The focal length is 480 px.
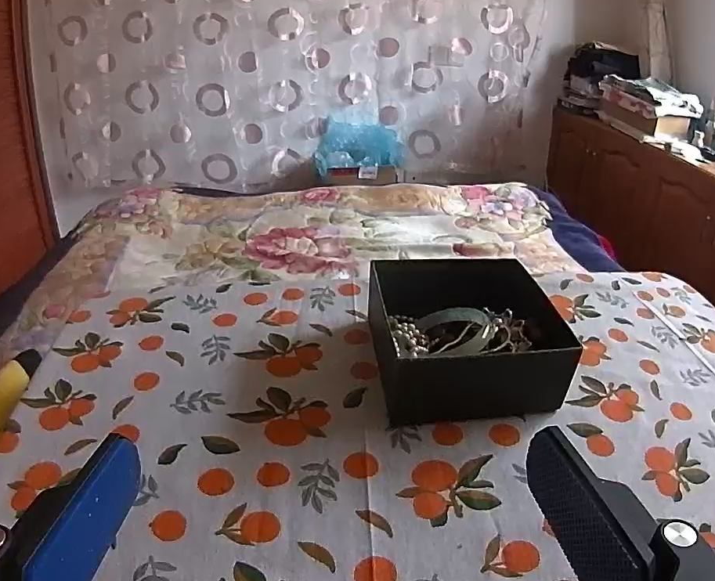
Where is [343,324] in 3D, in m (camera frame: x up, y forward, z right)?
(-0.029, 0.406, -0.012)

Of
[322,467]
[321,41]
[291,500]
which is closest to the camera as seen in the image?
[291,500]

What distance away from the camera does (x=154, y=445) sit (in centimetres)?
28.0

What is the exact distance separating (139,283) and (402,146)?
4.926 feet

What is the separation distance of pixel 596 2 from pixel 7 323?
2.65 meters

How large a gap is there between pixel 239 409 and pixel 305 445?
0.183 feet

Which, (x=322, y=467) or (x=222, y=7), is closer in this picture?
(x=322, y=467)

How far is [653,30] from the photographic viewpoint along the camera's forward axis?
1.62 metres

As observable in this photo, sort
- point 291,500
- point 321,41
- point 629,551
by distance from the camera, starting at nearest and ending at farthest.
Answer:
point 629,551, point 291,500, point 321,41

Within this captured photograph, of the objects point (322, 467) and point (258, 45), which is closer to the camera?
point (322, 467)

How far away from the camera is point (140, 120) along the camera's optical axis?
1896 millimetres

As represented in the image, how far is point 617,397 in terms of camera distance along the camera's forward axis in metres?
0.33

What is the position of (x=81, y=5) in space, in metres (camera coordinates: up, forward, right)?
(1.250, 1.568, -1.179)

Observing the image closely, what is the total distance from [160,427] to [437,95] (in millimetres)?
2065

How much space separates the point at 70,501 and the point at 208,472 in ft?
0.68

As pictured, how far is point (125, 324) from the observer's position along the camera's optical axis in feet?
1.29

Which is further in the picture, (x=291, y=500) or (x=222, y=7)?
(x=222, y=7)

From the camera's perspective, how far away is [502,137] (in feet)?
7.05

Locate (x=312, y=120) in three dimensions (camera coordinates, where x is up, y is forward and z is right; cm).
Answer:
(75.7, 205.3, -19.4)

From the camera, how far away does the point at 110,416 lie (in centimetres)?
29.9

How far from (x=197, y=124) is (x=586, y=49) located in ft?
5.99

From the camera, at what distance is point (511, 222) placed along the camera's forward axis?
4.512 ft

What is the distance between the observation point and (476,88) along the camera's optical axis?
79.86 inches
